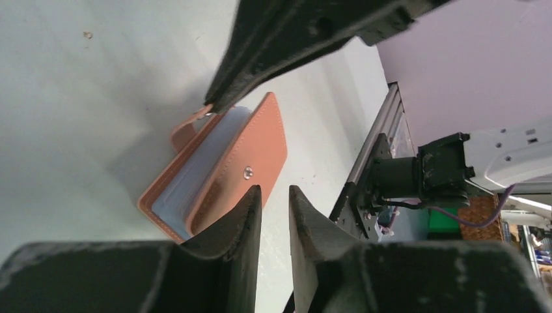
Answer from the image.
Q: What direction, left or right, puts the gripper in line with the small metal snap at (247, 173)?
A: left
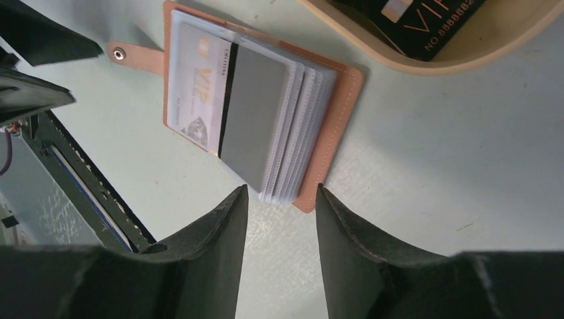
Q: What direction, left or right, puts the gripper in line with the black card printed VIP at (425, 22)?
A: right
